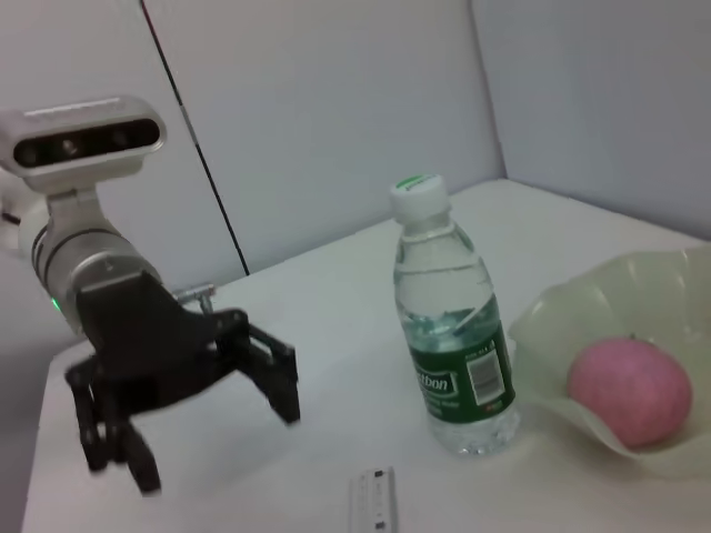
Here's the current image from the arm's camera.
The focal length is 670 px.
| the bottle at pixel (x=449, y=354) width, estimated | 2.3 in. |
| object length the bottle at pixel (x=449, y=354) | 7.1 in. |
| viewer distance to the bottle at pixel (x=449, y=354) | 15.5 in. |
